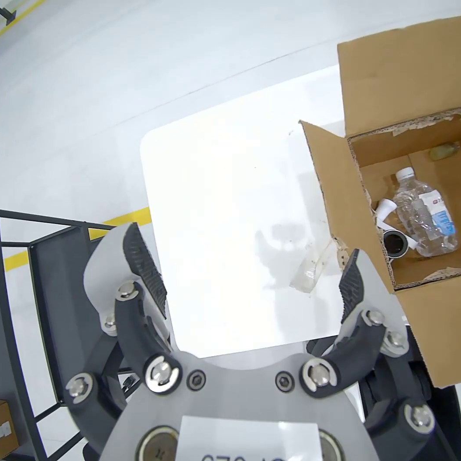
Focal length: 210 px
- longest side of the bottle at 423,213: 18 cm
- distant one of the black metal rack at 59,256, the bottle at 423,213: the black metal rack
